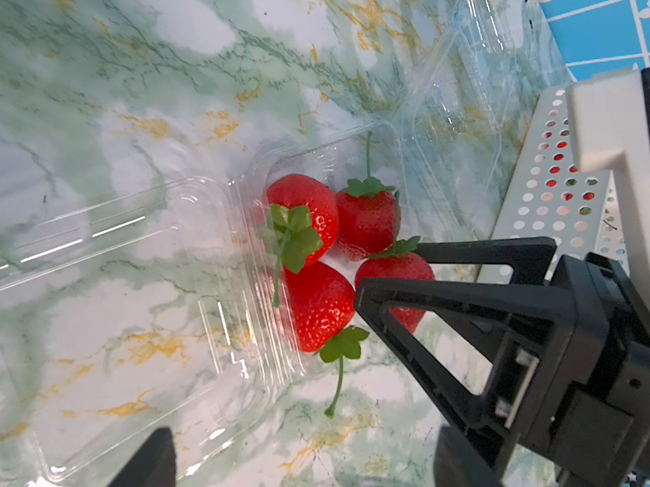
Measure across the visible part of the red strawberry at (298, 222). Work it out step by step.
True size: about 2.9 cm
Edges: (276, 227), (337, 214)
Size in the image = sqrt((337 - 276)^2 + (227 - 214)^2) = 62 px
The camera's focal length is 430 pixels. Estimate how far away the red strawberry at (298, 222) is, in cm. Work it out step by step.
Depth = focal length * true size / size in the image = 430 * 2.9 / 62 = 20.1 cm
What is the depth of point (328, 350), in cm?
20.0
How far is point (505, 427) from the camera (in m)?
0.15
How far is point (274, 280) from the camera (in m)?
0.21
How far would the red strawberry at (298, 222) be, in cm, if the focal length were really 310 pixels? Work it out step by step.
Depth = focal length * true size / size in the image = 310 * 2.9 / 62 = 14.5 cm
